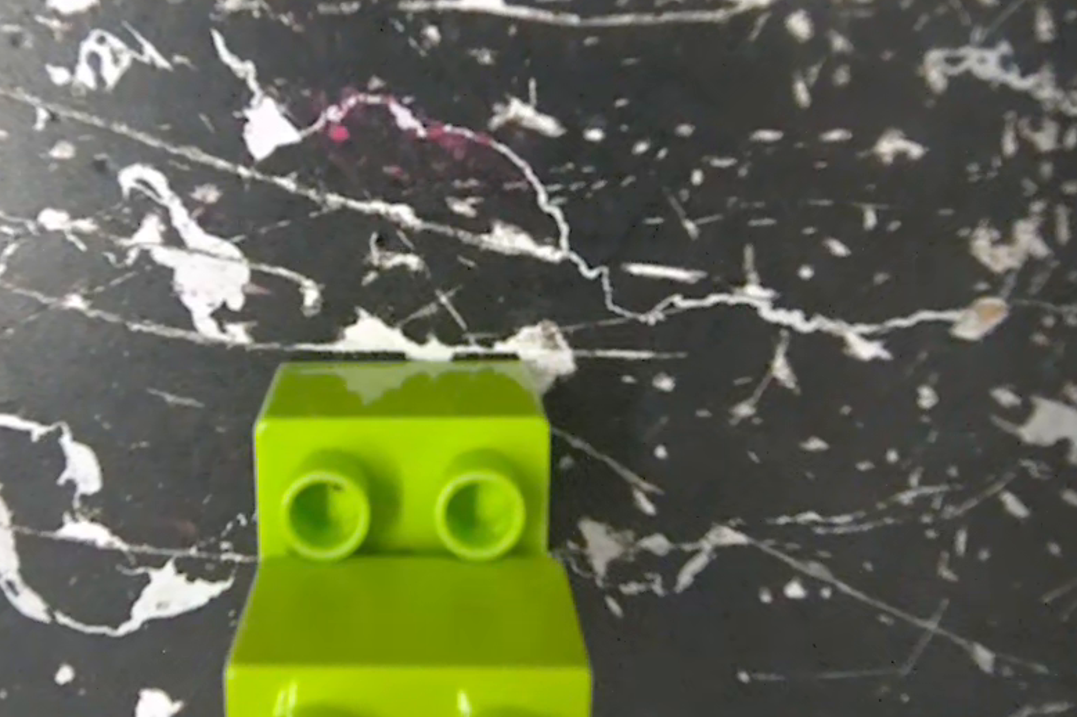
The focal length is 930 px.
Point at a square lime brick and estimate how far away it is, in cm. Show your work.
Location: (397, 451)
Edges: (255, 462), (548, 462)
Size in the image = 548 - 255 = 293 px
Actual size ~ 2.8 cm
Depth = focal length * actual size / size in the image = 930 * 2.8 / 293 = 8.9 cm
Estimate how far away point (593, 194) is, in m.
0.114
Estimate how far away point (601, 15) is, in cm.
11.0
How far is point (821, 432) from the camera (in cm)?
12.1
